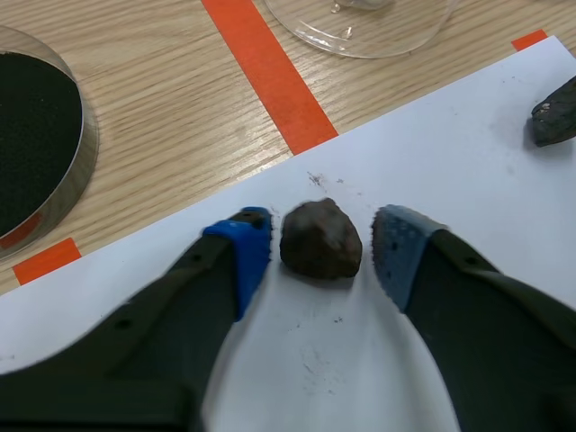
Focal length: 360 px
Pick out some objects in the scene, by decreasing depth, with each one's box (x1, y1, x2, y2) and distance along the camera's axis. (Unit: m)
1. orange tape strip: [511, 30, 548, 51], 0.158 m
2. clear glass: [266, 0, 457, 58], 0.152 m
3. orange tape strip: [202, 0, 338, 154], 0.136 m
4. dark brown rock: [532, 76, 576, 147], 0.130 m
5. round dish with black powder: [0, 52, 83, 237], 0.125 m
6. clear glass: [0, 26, 99, 260], 0.118 m
7. dark brown rock: [280, 199, 363, 279], 0.118 m
8. orange tape strip: [13, 238, 81, 284], 0.115 m
9. white paper sheet: [0, 38, 576, 432], 0.111 m

